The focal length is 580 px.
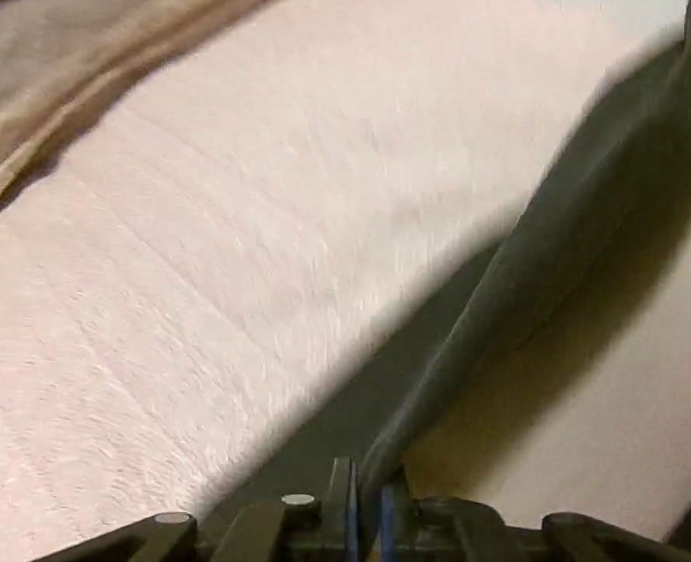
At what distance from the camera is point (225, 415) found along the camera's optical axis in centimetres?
25.1

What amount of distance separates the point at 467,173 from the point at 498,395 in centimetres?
12.9

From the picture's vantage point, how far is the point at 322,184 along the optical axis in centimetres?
32.3

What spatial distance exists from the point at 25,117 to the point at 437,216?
0.318 meters

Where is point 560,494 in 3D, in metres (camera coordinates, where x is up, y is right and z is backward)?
(-0.083, 0.085, -0.206)

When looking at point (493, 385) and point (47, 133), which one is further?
point (47, 133)

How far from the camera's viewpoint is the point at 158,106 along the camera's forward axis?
1.339 ft

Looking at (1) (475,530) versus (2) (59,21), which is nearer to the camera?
(1) (475,530)

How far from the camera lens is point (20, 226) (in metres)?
0.365

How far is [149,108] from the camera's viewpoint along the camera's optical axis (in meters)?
0.410

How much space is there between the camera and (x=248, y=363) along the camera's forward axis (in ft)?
0.868

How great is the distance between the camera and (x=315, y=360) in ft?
0.850

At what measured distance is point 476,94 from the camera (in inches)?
13.73

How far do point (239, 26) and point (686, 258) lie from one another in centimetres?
39.3

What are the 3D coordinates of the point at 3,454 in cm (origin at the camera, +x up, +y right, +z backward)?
(-8.5, -18.4, -25.9)

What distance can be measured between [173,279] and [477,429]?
6.92 inches

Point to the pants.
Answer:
(604, 215)

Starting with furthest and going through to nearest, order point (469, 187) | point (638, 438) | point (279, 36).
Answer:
point (279, 36), point (469, 187), point (638, 438)
